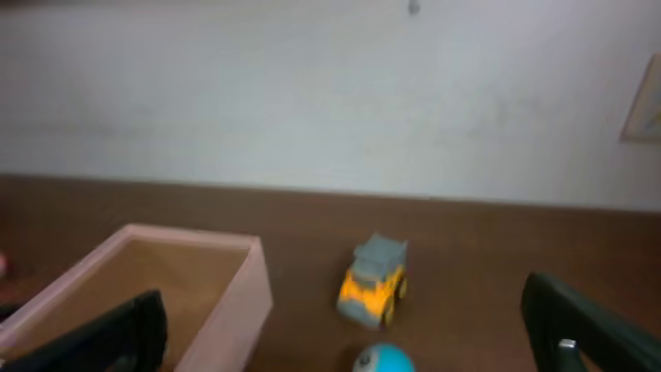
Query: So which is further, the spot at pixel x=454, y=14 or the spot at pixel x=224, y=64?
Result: The spot at pixel x=224, y=64.
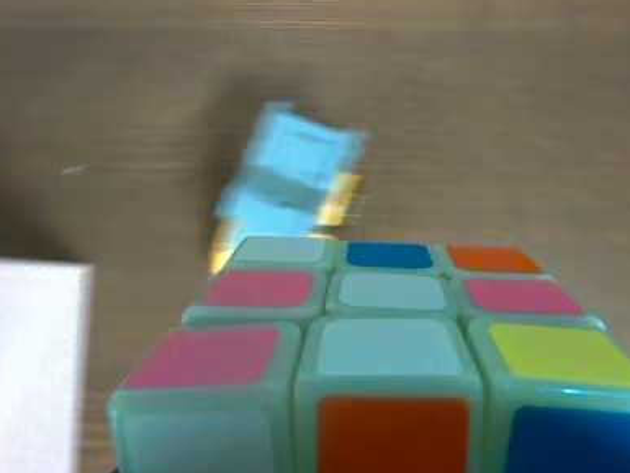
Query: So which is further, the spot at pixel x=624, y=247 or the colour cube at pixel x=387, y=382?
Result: The spot at pixel x=624, y=247.
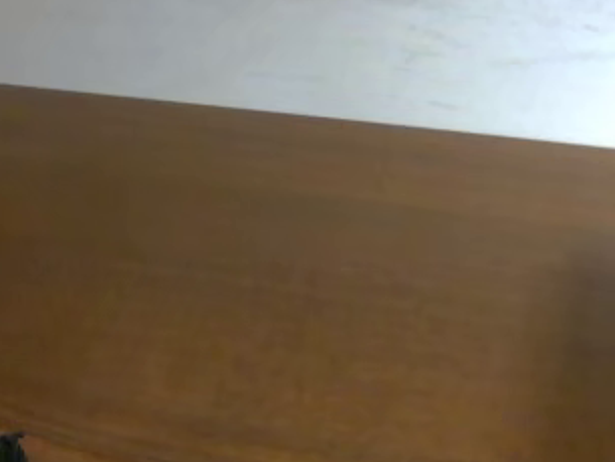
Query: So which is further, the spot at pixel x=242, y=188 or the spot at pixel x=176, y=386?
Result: The spot at pixel x=242, y=188.
